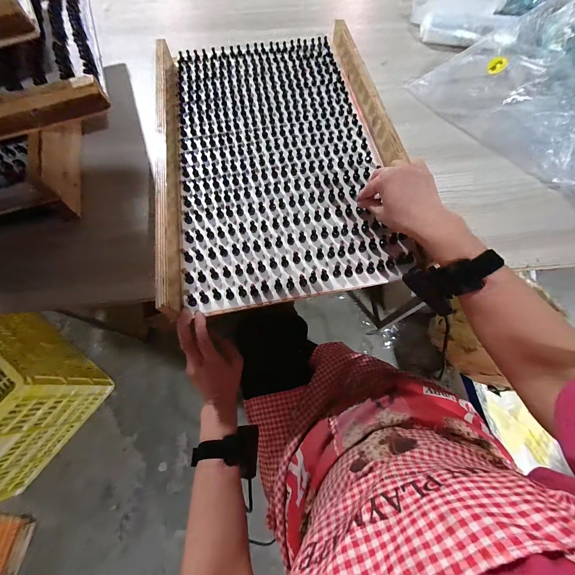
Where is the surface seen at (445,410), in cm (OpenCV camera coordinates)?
(24.5, 19.1, 40.5)

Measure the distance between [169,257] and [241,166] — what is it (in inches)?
8.11

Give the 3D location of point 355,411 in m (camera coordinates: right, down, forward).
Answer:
(0.106, 0.192, 0.405)

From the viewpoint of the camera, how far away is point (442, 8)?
0.560 meters

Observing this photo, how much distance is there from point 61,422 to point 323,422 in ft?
3.011

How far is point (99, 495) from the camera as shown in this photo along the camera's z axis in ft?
2.735

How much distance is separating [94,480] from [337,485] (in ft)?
3.138

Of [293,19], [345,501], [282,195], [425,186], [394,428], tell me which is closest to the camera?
[345,501]

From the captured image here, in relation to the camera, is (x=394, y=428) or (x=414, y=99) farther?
(x=414, y=99)

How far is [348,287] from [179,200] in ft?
1.001

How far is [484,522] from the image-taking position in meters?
0.161

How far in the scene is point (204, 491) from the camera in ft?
1.043

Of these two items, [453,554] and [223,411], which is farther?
[223,411]

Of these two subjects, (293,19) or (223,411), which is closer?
(223,411)

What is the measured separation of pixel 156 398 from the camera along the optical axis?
3.112 feet

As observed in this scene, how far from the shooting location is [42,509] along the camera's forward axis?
32.37 inches

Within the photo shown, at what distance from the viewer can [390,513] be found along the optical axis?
0.203 meters

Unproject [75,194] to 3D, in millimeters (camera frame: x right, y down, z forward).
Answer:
(-334, -147, 411)

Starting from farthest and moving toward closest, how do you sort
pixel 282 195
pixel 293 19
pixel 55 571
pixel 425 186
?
pixel 293 19
pixel 55 571
pixel 282 195
pixel 425 186

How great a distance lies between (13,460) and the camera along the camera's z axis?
75.4 centimetres

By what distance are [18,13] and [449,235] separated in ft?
1.763

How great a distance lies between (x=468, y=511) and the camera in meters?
0.171

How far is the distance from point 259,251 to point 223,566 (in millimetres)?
370
